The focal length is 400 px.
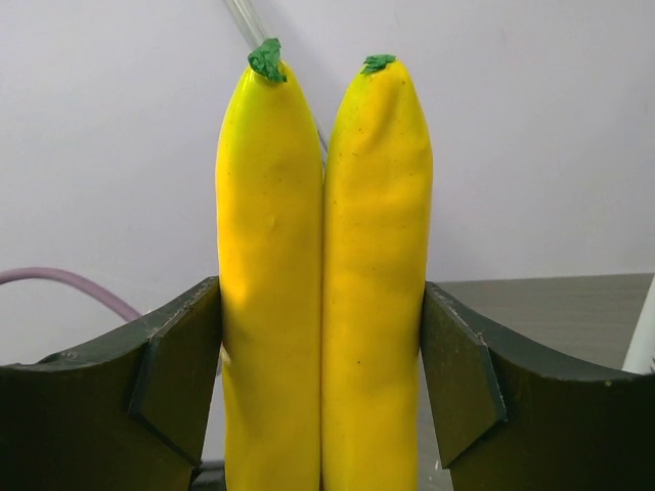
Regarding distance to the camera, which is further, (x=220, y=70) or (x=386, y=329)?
(x=220, y=70)

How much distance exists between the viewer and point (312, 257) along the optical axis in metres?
0.112

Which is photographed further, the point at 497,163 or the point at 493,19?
the point at 497,163

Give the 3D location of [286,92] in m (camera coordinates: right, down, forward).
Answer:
(-0.011, -0.039, 0.102)

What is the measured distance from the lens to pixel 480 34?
517mm

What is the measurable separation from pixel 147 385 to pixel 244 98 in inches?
2.76

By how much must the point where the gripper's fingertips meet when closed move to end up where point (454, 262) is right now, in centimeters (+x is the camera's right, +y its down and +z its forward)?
(24.6, 1.6, 62.6)

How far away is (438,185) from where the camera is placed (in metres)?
0.697

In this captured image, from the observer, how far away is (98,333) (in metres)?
0.554

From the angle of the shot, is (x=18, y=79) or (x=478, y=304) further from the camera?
(x=478, y=304)

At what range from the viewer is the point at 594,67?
46.1 centimetres

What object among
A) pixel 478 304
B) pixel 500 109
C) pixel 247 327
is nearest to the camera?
pixel 247 327

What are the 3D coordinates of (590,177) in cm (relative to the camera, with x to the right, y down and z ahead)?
(34.9, -9.0, 53.1)

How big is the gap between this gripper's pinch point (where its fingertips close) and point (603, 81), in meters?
0.496

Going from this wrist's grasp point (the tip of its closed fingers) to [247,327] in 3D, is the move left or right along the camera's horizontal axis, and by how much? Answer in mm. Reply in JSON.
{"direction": "left", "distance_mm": 20}

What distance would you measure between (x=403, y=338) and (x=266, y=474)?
0.190 ft

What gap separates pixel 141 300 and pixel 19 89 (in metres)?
0.321

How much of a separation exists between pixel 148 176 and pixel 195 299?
1.853 feet

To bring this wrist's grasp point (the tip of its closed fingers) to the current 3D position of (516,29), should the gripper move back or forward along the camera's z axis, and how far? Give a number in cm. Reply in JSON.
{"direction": "forward", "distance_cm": 33.9}

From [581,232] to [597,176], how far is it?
9.4cm

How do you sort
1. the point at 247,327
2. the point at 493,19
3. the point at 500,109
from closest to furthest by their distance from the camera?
the point at 247,327 → the point at 493,19 → the point at 500,109

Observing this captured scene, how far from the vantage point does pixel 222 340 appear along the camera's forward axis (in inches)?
4.83

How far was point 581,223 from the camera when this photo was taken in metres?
0.574

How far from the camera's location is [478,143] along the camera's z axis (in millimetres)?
606

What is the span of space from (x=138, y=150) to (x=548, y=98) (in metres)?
0.580

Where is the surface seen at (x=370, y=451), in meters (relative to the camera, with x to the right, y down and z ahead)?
(0.012, 0.061, 0.118)

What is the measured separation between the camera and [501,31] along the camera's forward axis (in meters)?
0.499
